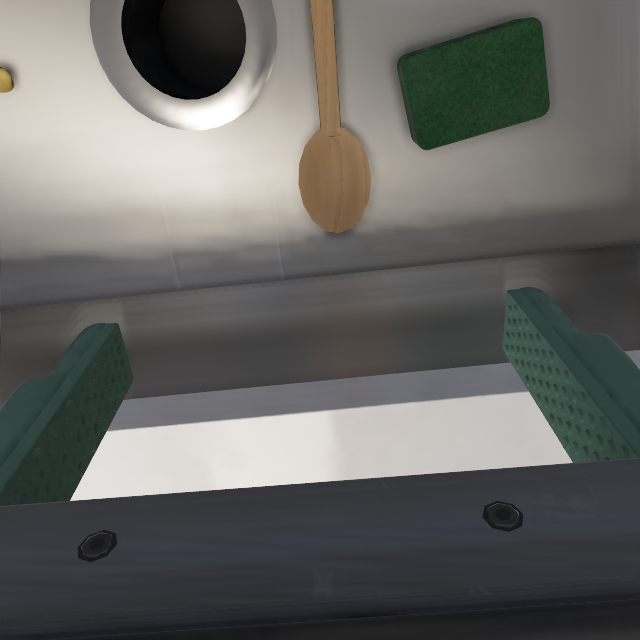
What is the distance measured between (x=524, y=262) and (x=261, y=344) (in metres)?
0.23

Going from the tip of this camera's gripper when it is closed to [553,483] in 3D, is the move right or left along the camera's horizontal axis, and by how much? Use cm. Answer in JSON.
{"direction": "right", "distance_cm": 3.2}

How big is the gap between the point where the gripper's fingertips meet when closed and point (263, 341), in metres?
0.22

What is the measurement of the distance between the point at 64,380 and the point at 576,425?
0.12m

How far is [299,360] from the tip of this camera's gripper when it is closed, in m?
0.19

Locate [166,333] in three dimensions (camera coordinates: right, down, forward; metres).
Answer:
(-0.113, 0.010, 0.410)

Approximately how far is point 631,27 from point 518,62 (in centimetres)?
9.6

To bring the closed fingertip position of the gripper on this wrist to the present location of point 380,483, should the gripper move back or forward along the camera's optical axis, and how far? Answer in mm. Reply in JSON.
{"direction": "back", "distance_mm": 89}

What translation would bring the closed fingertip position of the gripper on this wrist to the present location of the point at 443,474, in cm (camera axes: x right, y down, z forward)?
(1.9, 1.6, -8.8)

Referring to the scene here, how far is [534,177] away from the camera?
1.454 ft

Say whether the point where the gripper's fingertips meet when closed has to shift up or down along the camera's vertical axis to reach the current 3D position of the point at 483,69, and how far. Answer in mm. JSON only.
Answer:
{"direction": "up", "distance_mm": 175}

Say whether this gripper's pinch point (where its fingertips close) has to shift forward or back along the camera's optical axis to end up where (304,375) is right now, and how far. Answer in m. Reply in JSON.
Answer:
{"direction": "forward", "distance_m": 0.174}

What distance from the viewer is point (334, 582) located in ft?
0.20

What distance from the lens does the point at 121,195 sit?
0.45 m

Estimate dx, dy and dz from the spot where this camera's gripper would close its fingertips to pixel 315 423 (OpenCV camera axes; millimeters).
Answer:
(-1, 51, 134)

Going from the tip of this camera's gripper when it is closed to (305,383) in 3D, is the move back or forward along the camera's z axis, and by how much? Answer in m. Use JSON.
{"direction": "forward", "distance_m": 0.156}

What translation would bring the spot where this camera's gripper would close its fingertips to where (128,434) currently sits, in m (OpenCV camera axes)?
(-0.101, 0.057, 0.136)

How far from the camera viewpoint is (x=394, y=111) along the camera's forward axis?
420 millimetres

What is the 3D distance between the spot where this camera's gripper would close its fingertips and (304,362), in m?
0.19

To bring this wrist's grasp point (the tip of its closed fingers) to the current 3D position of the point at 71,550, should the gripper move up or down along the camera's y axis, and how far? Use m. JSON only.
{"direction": "down", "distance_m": 0.024}
